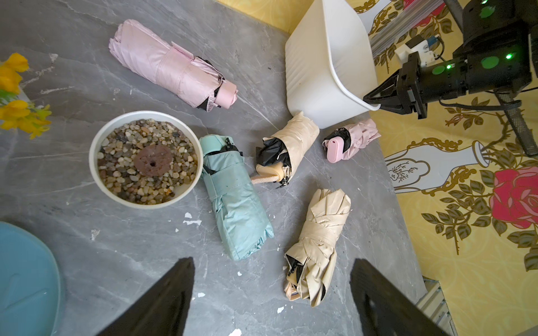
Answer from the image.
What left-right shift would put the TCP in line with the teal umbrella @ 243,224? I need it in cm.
left by 3.4

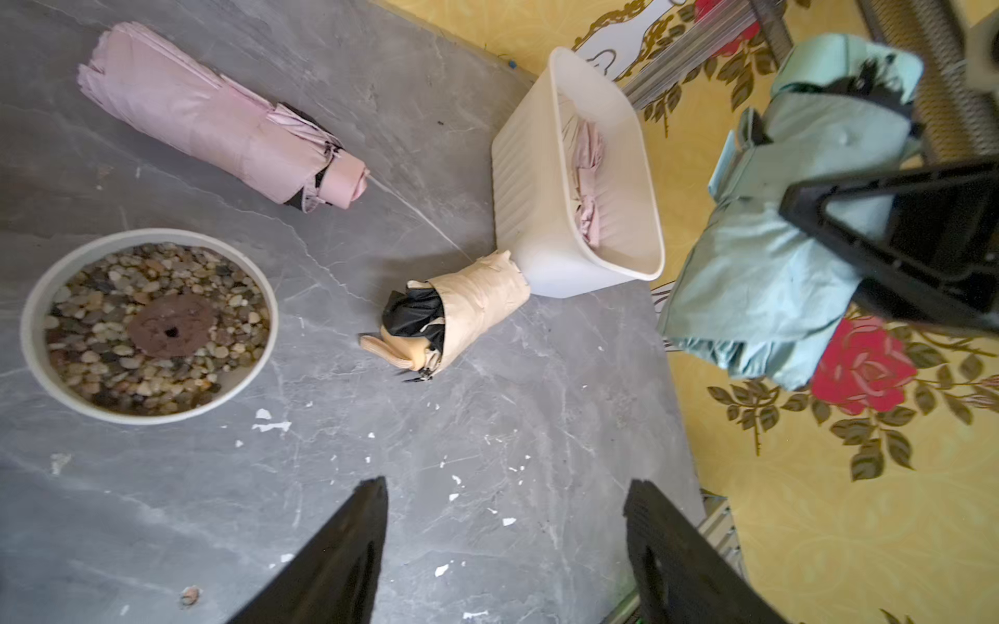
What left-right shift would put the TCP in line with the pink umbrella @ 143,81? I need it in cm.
left by 23.0

